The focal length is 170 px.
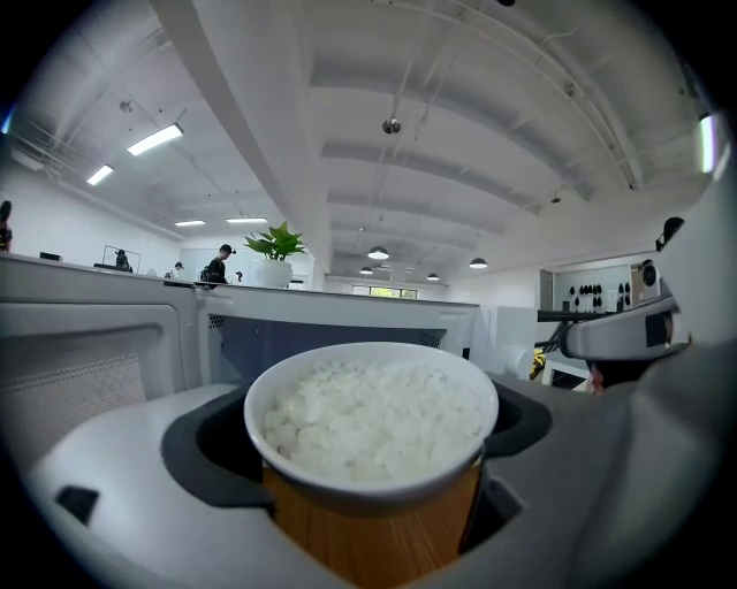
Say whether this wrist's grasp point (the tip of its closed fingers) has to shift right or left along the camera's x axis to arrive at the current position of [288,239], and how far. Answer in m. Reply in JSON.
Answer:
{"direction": "left", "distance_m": 0.134}

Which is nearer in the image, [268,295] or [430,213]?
[268,295]

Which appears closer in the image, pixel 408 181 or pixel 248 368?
pixel 248 368

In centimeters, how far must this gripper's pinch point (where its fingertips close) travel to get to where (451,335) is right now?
13.2

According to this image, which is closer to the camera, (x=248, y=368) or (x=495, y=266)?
(x=248, y=368)

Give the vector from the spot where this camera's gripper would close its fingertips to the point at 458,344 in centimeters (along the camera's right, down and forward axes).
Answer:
(10.5, 1.0, 9.2)

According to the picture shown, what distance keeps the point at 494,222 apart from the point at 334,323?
230.26 inches

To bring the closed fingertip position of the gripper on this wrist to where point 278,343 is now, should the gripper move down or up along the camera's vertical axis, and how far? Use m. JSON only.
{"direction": "down", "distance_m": 0.065}

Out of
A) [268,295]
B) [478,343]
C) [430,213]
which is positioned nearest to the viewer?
[268,295]

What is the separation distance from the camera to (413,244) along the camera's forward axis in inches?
213.77

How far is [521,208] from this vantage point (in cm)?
343.7

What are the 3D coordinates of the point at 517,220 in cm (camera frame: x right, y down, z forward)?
(433.1, -219.7, 394.2)

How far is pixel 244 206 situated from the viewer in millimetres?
3612

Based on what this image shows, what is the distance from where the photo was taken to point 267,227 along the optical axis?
165.71 inches

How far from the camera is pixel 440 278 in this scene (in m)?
6.363

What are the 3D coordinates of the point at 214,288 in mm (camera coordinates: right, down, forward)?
(-171, -8, 155)

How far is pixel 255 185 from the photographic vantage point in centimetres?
304.0

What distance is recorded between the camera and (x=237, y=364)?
234mm

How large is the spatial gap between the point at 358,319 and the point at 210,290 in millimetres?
171

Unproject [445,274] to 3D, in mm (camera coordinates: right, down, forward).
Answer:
(2871, -791, 6274)

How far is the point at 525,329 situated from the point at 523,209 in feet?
18.482

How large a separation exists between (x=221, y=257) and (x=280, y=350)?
114.67 inches

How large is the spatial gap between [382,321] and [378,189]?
4223 millimetres

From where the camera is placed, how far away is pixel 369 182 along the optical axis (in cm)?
341.8

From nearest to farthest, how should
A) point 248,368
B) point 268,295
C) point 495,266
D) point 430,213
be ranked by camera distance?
point 268,295
point 248,368
point 430,213
point 495,266

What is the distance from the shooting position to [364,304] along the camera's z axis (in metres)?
0.185

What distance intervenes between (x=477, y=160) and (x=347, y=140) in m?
2.388
